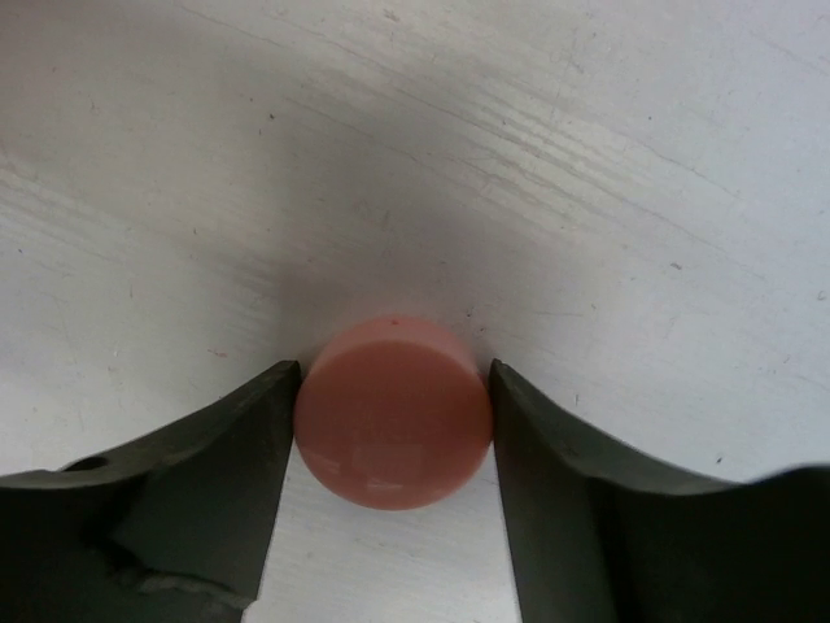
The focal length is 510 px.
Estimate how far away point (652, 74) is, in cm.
12.4
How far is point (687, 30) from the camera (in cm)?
12.1
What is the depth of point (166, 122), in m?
0.126
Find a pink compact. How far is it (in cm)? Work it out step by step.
Position in the image: (393, 413)
Opposite edges: (295, 412), (492, 412)
Size in the image = 492 - 295 = 197 px
Actual size ≈ 5.2 cm
Depth = focal length * actual size / size in the image = 510 * 5.2 / 197 = 13.5 cm
